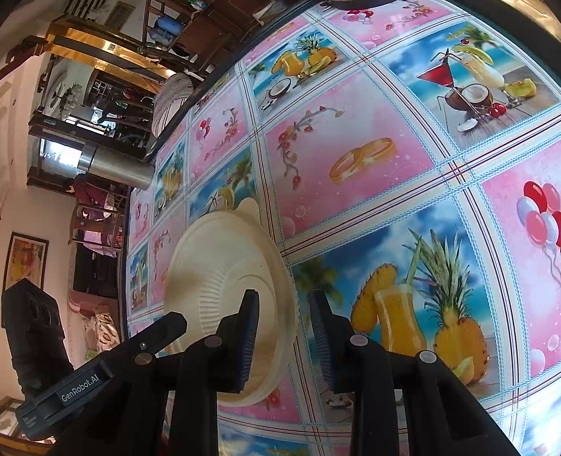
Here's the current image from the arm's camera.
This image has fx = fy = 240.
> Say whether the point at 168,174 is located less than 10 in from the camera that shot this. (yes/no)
No.
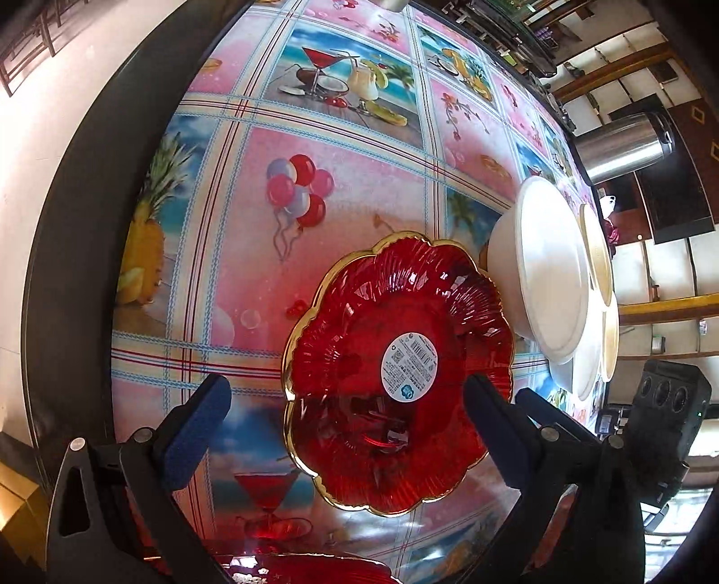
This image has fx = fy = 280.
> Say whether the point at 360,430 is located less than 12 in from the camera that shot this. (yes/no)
Yes.
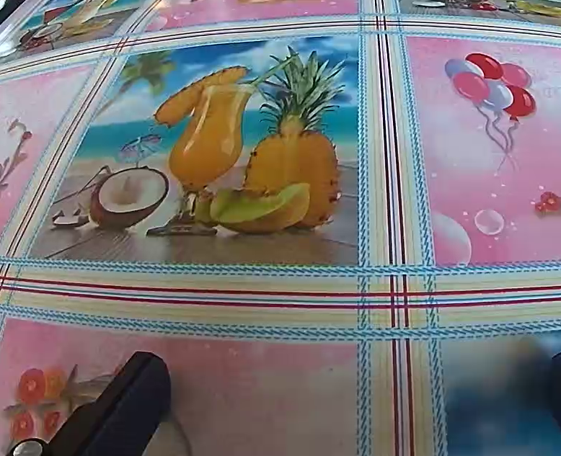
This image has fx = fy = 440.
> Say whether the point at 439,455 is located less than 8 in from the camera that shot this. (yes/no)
Yes.
